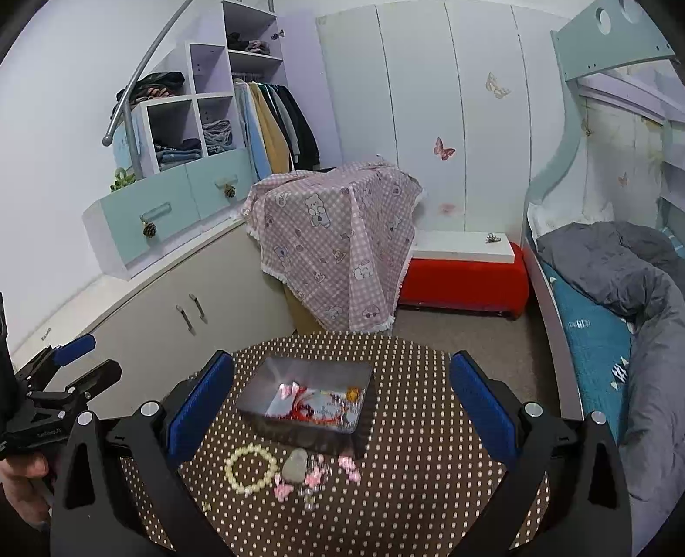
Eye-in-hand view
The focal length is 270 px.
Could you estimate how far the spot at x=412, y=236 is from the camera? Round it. ~5 ft
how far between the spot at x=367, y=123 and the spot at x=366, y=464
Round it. ~5 ft
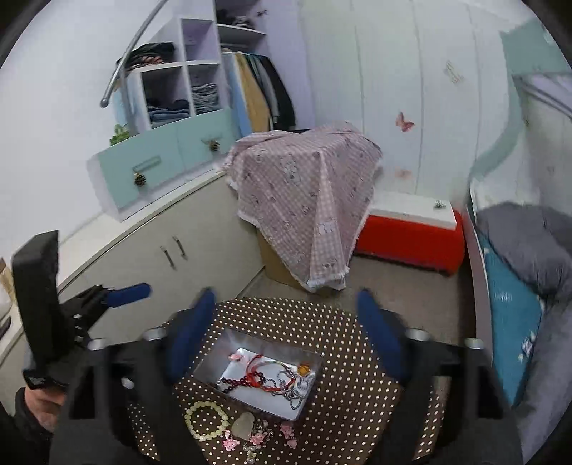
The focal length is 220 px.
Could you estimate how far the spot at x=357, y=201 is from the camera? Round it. ~4 ft
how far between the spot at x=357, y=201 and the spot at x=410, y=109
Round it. ~2 ft
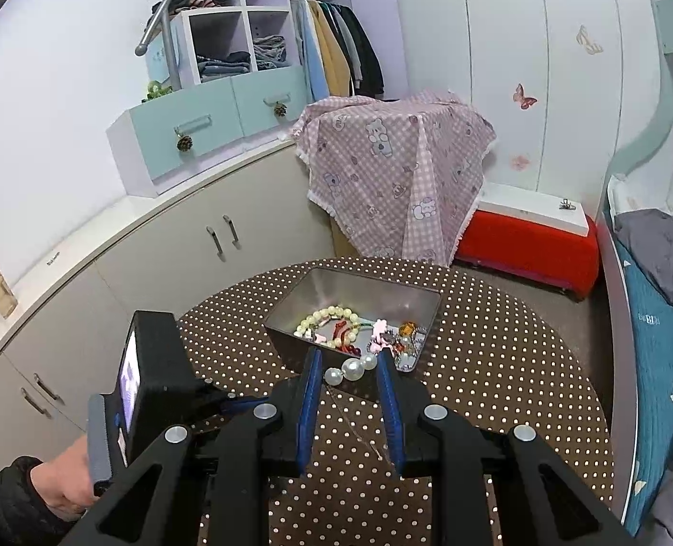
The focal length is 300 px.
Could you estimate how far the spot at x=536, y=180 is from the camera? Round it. ~4 ft
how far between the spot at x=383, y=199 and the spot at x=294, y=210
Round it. ~1 ft
